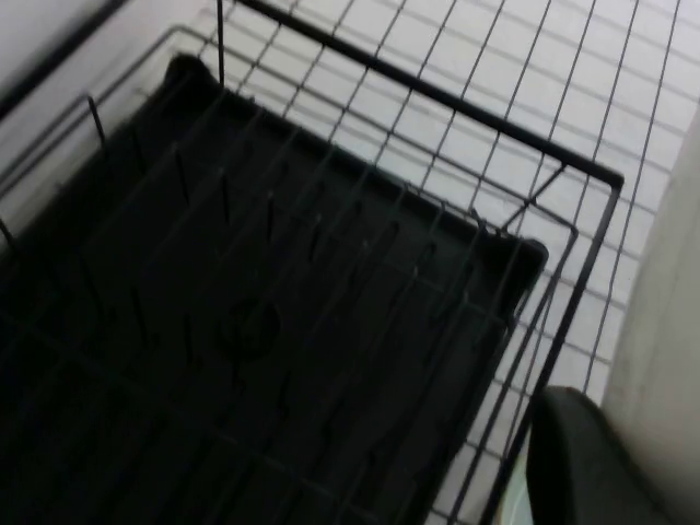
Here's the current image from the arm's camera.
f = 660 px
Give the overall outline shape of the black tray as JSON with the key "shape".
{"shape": "rectangle"}

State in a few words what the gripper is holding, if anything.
Nothing that can be seen

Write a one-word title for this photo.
Rack

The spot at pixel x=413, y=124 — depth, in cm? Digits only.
50.6

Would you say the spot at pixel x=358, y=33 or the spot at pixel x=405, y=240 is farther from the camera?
spot at pixel x=358, y=33

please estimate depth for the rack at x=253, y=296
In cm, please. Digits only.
40.9

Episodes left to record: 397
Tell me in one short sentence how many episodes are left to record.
There are 397 episodes left to record.

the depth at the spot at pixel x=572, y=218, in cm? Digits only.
49.7

